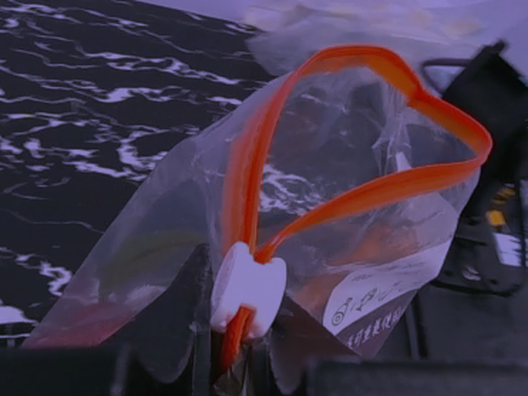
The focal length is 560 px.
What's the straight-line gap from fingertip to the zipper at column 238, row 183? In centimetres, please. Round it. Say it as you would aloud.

Four centimetres.

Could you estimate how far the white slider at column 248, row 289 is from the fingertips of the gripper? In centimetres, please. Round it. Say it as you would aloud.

Six centimetres.

